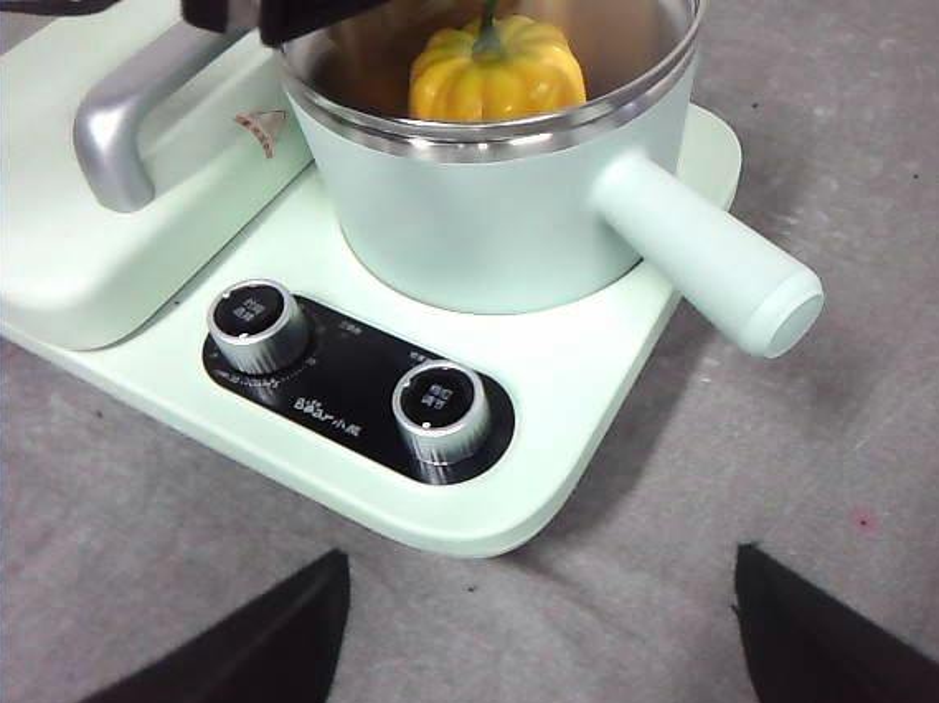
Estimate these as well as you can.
Q: Looking across the image horizontally, which side of the gripper fingers is the mint-green small steamer near (495, 213) on? Answer in JSON.
A: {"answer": "left"}
Q: Is the claw currently positioned left of the yellow-orange ribbed pumpkin near (495, 70)? Answer in JSON.
A: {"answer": false}
Q: Based on this camera view, which vertical direction (down or up) decreases the gripper's distance from the yellow-orange ribbed pumpkin near (495, 70)? Answer in JSON.
A: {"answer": "up"}
Q: robot gripper, reach the mint-green small steamer near (495, 213): which vertical image direction? Answer in JSON.
A: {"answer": "up"}
